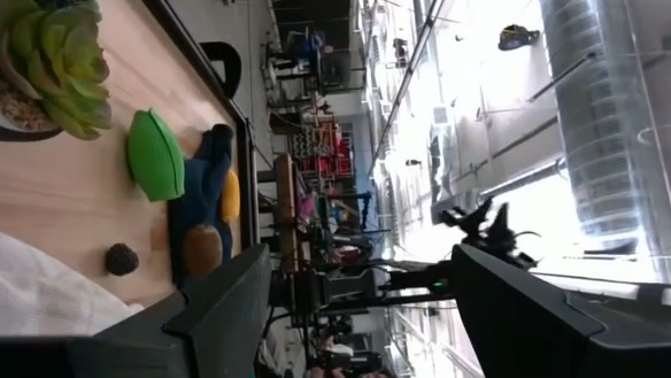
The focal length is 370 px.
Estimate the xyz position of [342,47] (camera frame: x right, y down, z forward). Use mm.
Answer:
(103, -2020, 5366)

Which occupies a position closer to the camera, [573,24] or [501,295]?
[501,295]

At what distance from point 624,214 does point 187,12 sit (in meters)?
3.378

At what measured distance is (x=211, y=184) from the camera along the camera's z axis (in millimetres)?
515

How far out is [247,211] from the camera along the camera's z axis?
2.615 ft

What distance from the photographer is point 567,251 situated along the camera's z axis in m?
2.792

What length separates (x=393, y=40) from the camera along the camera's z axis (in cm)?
527.3

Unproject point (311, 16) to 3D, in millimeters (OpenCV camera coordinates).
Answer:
(-338, -2443, 5318)

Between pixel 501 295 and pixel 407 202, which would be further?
pixel 407 202

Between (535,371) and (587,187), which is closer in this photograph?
(535,371)

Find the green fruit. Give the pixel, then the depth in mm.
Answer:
(154,155), 354 mm

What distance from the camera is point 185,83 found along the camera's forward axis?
0.530m

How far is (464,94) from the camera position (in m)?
4.543

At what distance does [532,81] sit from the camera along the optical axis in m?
3.383

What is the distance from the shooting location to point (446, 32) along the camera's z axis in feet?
15.422

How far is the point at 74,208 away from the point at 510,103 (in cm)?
407.8

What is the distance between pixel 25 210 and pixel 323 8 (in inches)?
222.27

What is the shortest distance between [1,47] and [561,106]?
295.6 cm
